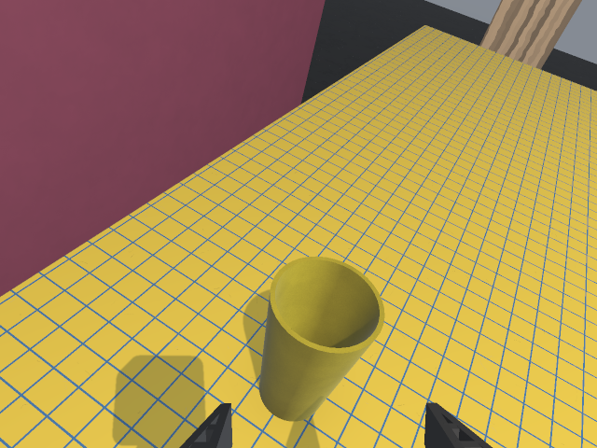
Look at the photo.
The real-world distance between the cup at (320, 317) and point (34, 304) is approximately 21 cm.
Measured in 3D, the distance from point (419, 222) to point (43, 371) is 38 cm.
The distance from the camera to the cup at (320, 317) is 30 cm.
